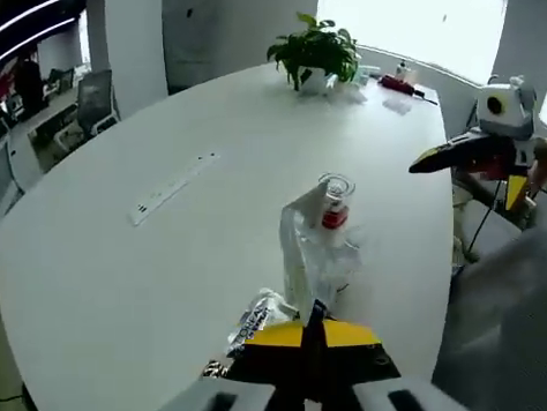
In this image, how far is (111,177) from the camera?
1.832 feet

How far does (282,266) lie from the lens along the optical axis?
0.375 m

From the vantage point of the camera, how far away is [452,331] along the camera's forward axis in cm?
27.9

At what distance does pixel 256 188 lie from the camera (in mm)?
510

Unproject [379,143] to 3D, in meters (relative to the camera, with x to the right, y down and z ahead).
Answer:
(0.314, -0.189, 0.669)

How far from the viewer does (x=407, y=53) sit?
5.608 feet

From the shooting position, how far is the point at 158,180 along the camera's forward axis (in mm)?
538

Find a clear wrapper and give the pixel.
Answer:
(302,251)

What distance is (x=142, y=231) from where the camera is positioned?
425 mm

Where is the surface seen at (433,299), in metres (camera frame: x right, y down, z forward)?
(0.254, 0.154, 0.311)

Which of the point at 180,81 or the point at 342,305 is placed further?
the point at 180,81

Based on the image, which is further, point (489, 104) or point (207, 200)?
point (207, 200)

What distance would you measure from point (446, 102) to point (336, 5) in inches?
56.62

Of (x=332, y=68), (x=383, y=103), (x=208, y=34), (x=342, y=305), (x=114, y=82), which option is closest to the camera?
(x=342, y=305)

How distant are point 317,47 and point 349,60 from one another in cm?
14.1

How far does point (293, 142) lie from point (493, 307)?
601 millimetres

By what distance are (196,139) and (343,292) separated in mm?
574

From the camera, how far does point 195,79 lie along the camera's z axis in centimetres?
303.8
